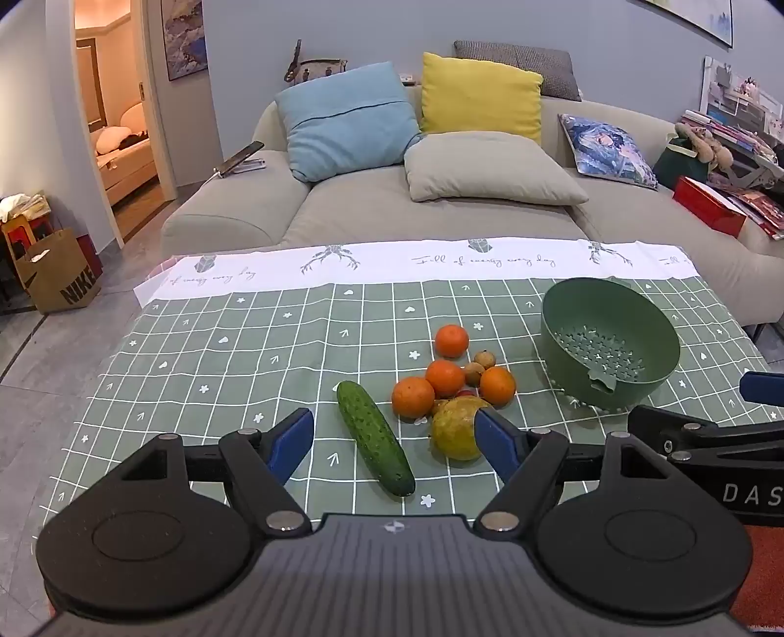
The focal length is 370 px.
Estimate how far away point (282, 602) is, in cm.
3.7
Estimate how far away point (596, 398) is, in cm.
35.2
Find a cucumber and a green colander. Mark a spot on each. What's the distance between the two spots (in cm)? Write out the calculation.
Cucumber: pixel (379, 448), depth ≈ 32.9 cm
Green colander: pixel (608, 346), depth ≈ 46.0 cm
Offset across the image ≈ 33.1 cm
Depth offset = 46.0 − 32.9 = 13.1 cm
Distance = √(offset across the image² + depth offset²) = √(33.1² + 13.1²) = 35.6 cm
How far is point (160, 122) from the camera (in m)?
2.01
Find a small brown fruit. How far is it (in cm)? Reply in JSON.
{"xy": [485, 359], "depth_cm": 43.0}
